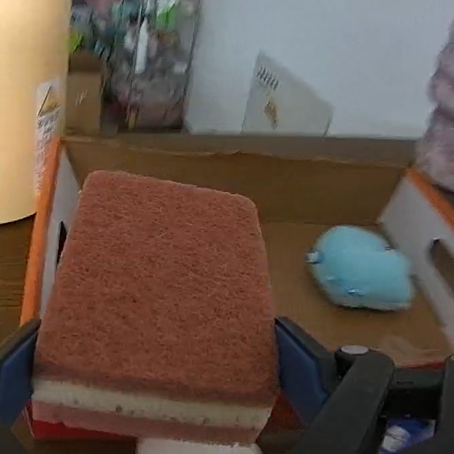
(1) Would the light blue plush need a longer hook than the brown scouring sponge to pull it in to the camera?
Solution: yes
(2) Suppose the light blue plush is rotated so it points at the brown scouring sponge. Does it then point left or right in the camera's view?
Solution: left
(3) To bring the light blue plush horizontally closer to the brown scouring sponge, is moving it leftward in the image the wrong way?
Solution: no
